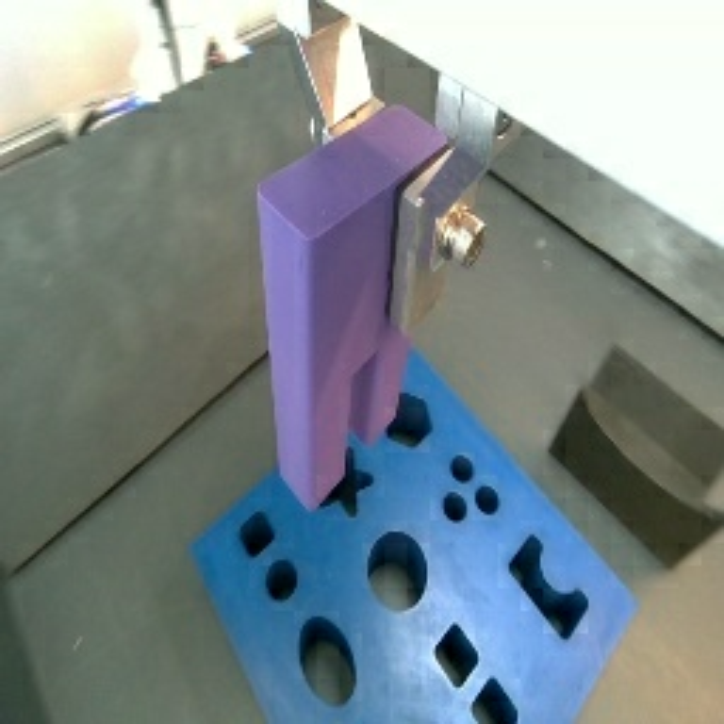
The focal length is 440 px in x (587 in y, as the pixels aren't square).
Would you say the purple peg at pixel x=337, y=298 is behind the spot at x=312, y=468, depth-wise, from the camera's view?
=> No
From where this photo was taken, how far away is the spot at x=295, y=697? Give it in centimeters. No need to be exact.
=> 28 centimeters
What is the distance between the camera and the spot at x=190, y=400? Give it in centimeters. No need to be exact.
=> 43 centimeters
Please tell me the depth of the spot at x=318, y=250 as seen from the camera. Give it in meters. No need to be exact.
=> 0.11 meters
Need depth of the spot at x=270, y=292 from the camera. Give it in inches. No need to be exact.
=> 5 inches
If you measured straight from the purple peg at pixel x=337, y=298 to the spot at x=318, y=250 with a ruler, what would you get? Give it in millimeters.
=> 17 millimeters
